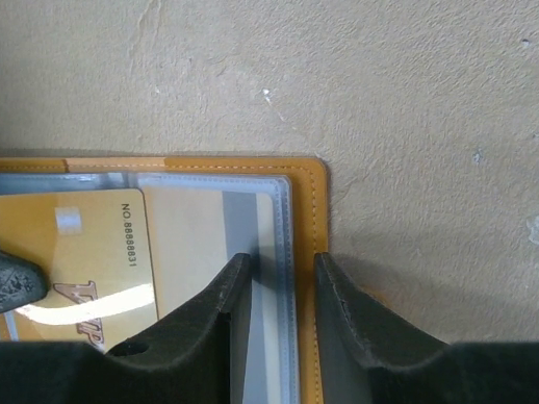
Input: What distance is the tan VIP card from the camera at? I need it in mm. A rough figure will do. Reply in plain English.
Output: The range from the camera to the tan VIP card is 166 mm.
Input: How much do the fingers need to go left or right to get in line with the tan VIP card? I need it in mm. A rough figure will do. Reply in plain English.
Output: For the fingers to line up with the tan VIP card, the hand should shift 75 mm to the left.
